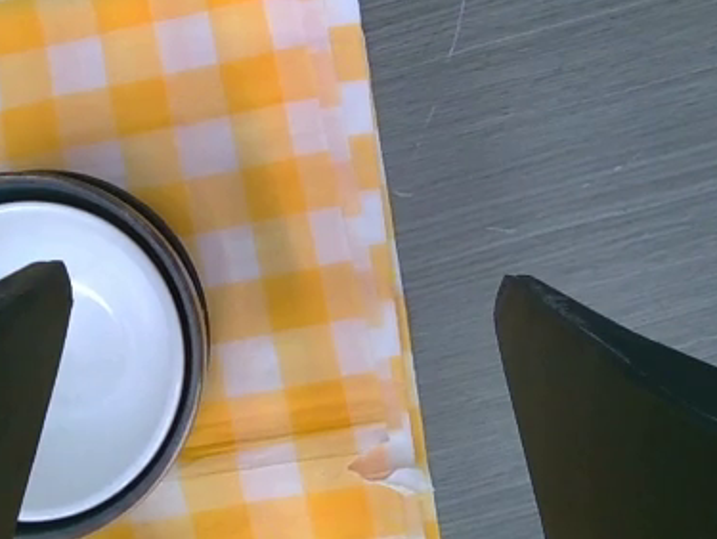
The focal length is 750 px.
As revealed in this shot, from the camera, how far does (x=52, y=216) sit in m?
0.274

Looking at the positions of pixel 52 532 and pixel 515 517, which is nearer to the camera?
pixel 52 532

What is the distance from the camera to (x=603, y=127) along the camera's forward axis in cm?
34.5

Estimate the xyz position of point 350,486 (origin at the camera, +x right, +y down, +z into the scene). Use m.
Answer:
(-0.004, 0.096, 0.344)

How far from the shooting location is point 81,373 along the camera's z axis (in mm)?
291

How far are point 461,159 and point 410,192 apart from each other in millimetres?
28

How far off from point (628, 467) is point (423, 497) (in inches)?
10.13

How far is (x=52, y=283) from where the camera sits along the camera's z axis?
13.8 cm

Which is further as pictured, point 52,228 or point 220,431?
point 220,431

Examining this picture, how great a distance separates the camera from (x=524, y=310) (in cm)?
13.8

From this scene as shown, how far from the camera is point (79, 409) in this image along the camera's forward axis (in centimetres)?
28.5

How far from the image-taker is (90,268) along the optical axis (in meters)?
0.289

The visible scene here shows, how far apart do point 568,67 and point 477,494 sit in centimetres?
19.6

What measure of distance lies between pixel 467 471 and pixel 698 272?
0.446ft

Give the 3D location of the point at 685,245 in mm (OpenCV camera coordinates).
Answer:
(145, -11, 348)

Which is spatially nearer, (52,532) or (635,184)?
(52,532)

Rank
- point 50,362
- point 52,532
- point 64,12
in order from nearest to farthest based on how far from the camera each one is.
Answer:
1. point 50,362
2. point 52,532
3. point 64,12

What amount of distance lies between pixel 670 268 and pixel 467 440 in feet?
0.390

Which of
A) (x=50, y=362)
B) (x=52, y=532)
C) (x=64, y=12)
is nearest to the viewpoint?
(x=50, y=362)

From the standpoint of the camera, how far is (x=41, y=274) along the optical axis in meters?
0.134

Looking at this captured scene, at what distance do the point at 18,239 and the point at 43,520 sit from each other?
0.105m

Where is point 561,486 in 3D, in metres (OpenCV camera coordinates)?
(0.031, 0.033, 0.122)

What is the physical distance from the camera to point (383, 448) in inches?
13.54
